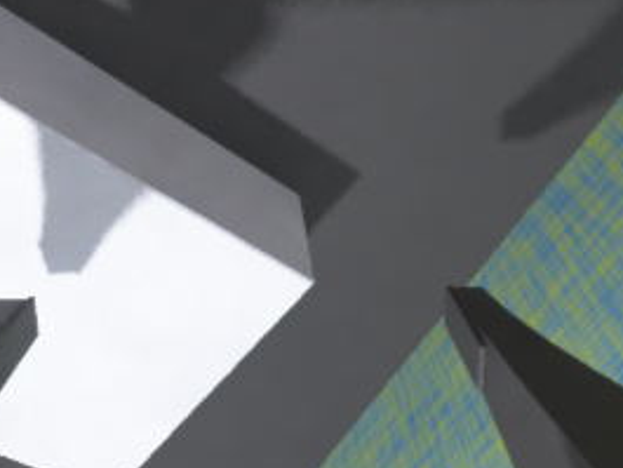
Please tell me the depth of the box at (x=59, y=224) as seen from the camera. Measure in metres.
0.185 m
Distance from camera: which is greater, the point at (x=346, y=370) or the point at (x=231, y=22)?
The point at (x=346, y=370)
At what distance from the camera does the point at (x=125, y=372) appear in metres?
0.215 m
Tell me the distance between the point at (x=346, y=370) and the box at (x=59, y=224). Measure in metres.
0.146 m
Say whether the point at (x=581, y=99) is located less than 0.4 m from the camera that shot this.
Yes
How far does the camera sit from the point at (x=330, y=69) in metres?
0.221 m
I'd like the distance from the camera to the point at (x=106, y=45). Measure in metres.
0.209 m
